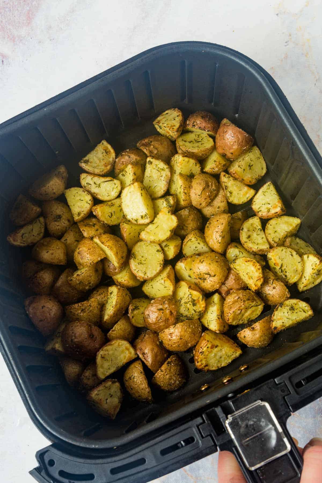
(1) ok so the spot at pixel (233,402) and the potato wedge near (215,351), which one is further away from the camera in this shot
Solution: The potato wedge near (215,351) is deeper.
(2) Depth to the spot at pixel (251,274), please.
Solution: 18.6 inches.
(3) Which of these two is further from the camera: the spot at pixel (282,260), the spot at pixel (136,41)?
Solution: The farther one is the spot at pixel (136,41).
